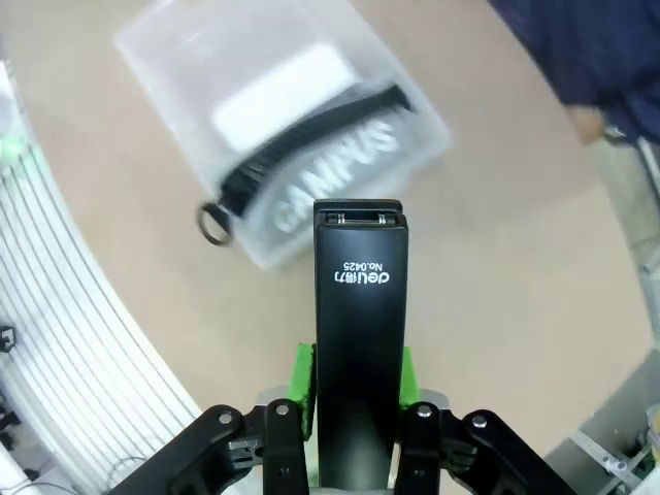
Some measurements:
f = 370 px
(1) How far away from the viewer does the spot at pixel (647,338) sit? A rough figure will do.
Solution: 432 millimeters
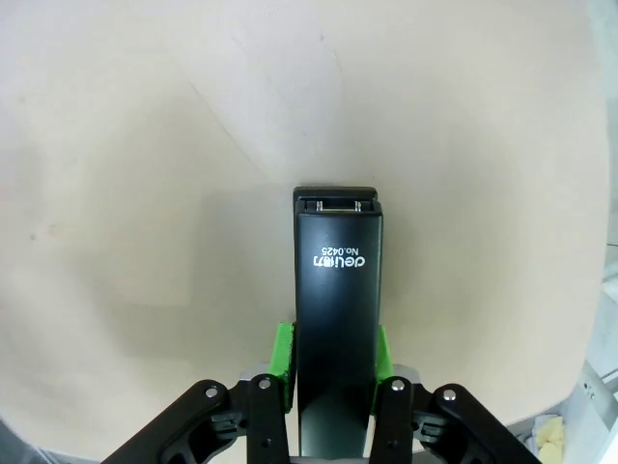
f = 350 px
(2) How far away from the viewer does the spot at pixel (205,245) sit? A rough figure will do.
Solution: 163 millimeters
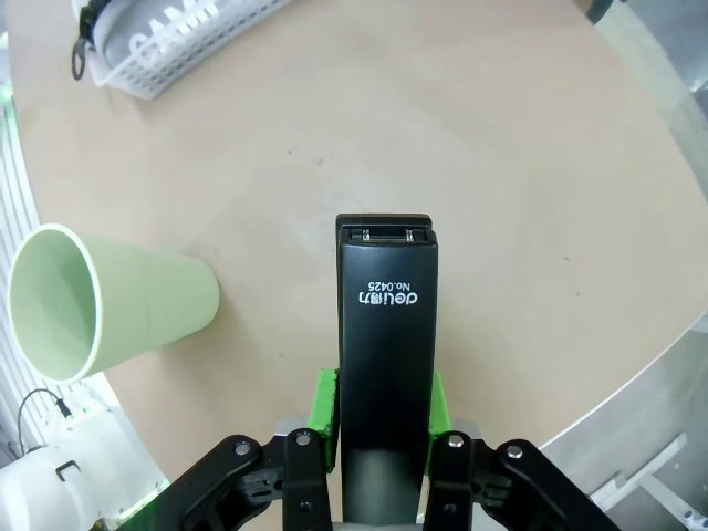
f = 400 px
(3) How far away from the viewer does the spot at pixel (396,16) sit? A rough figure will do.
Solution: 310 millimeters
